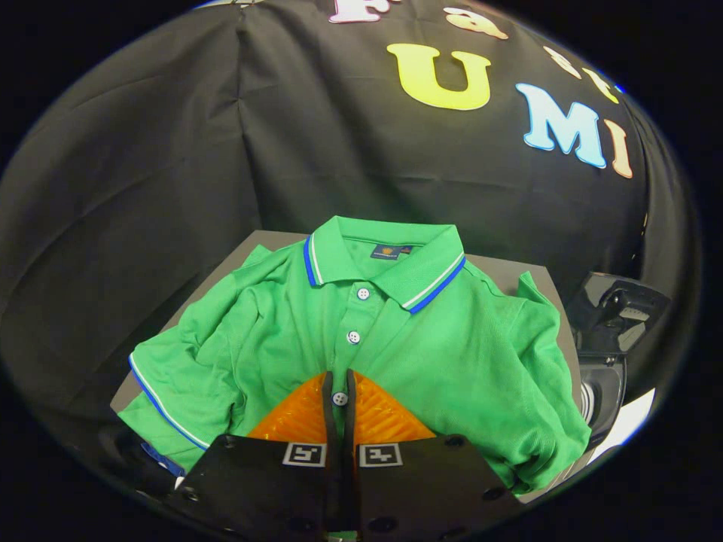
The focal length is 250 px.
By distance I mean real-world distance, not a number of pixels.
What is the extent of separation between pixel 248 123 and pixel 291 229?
0.430 meters

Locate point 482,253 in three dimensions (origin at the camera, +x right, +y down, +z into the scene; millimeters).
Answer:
(428, -75, 799)

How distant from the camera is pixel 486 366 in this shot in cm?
14.1

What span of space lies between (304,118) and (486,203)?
620 mm

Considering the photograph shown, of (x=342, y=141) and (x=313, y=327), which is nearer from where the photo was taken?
(x=313, y=327)

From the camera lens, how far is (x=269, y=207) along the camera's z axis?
2.366 feet

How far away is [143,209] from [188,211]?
0.433 ft

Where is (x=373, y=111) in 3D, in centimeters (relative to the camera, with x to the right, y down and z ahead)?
(4.5, -51.6, 55.7)

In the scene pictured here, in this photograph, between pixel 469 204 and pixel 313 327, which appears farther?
pixel 469 204

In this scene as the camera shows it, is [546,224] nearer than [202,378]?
No

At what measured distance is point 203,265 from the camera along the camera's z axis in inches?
23.42

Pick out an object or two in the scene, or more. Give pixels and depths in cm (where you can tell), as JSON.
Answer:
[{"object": "green polo shirt", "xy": [459, 354], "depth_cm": 15.6}, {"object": "shirt button", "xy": [340, 398]}, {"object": "dark washing machine", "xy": [602, 383]}, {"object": "small grey table", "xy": [520, 267], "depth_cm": 25.6}]

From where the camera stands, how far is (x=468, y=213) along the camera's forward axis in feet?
2.374

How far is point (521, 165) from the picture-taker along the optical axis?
59.0 centimetres

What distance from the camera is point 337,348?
0.517 ft

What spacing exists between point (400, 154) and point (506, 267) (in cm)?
54.3

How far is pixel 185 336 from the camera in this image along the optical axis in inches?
6.47

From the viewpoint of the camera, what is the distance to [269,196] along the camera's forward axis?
0.694 meters
